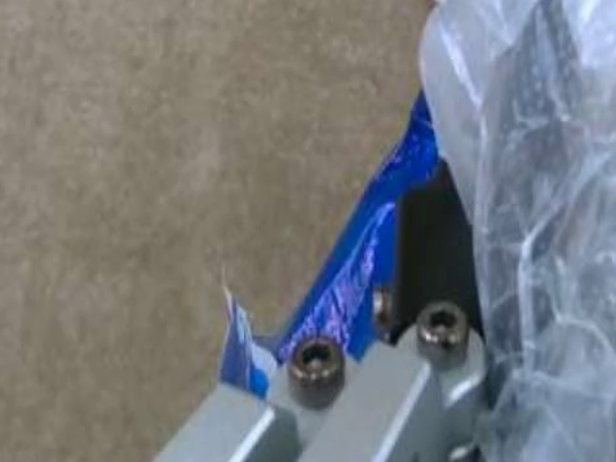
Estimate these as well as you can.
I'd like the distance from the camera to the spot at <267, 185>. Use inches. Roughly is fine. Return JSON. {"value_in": 18}
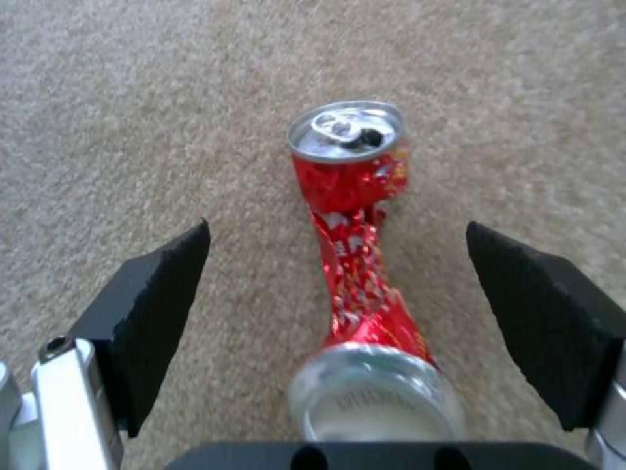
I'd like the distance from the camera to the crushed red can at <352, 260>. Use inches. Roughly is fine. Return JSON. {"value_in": 5}
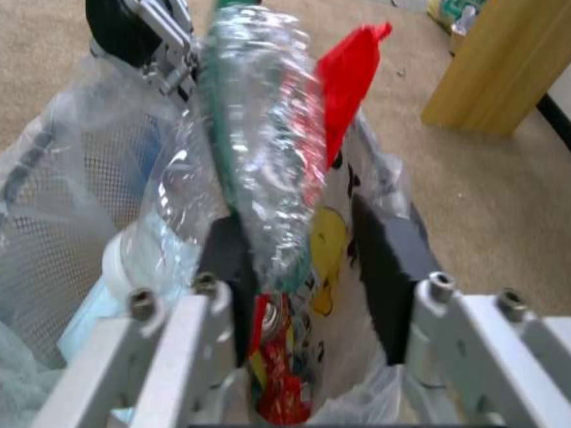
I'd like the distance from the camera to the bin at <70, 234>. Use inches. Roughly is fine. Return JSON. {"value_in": 8}
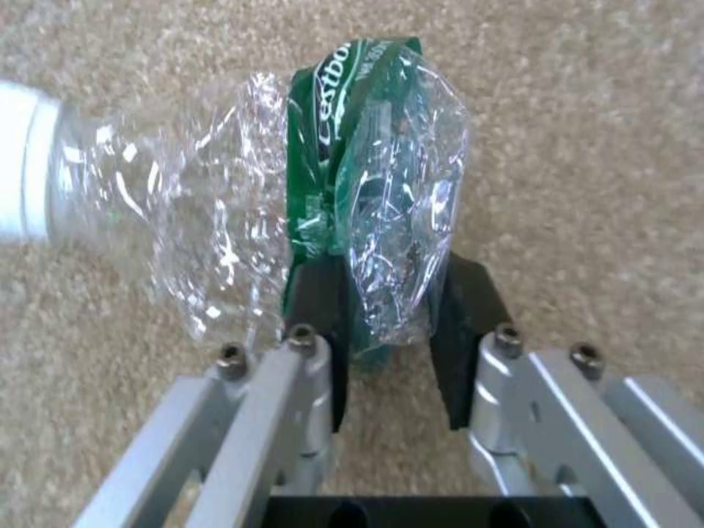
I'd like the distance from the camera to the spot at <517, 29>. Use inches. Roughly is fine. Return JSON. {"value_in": 5}
